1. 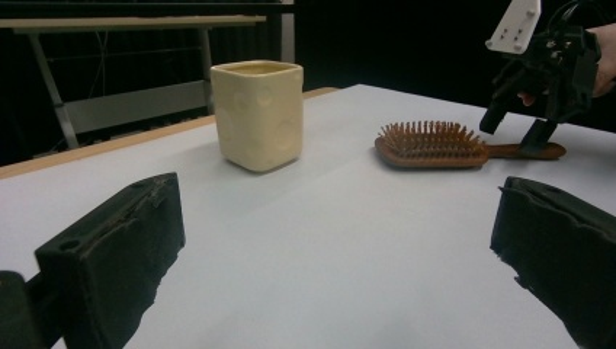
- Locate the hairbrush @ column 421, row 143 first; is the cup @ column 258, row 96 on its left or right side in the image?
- left
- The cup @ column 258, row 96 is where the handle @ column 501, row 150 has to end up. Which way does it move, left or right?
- left
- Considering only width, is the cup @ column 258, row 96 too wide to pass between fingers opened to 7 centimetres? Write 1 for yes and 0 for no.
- 1
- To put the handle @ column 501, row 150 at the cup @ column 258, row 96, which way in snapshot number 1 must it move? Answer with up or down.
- up
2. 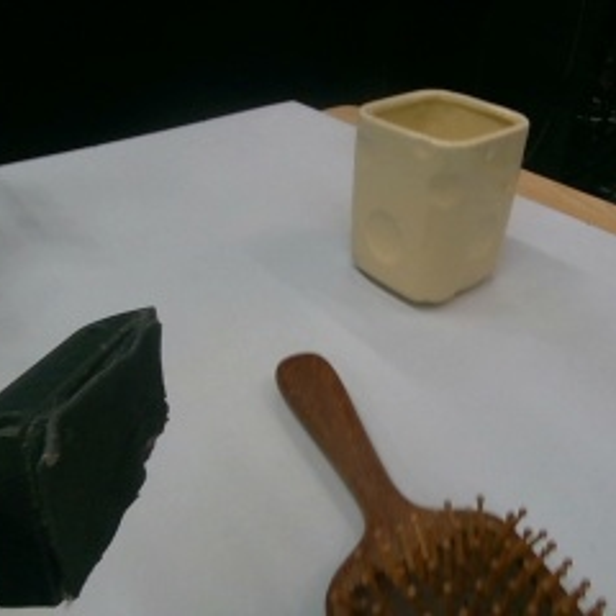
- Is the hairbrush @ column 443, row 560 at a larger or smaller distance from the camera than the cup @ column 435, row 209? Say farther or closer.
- closer
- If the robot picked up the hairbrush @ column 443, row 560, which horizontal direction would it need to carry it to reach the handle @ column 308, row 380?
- left
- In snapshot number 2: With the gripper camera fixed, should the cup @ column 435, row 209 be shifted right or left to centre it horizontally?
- left
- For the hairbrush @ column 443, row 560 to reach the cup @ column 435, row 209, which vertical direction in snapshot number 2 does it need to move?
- up
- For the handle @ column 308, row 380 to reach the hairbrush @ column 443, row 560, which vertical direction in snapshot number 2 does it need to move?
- down
